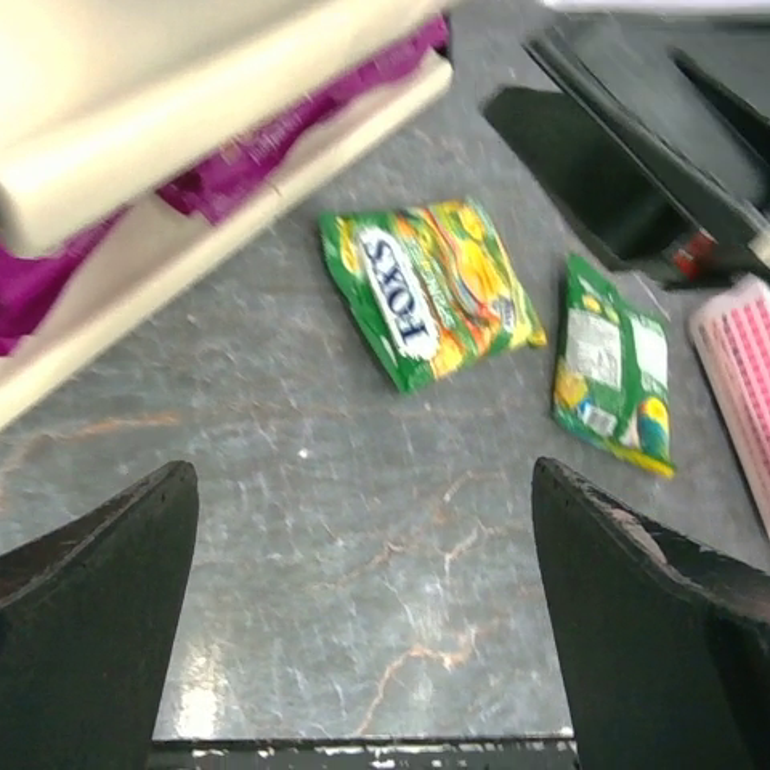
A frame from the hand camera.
**Question:** camera to the green bags at pixel (430,289) distance pls
Reply in plain English.
**Answer:** The camera sees the green bags at pixel (430,289) at a depth of 491 mm.

**Question:** to reach the green bags at pixel (430,289) do the jaws go right?
**Answer:** Yes

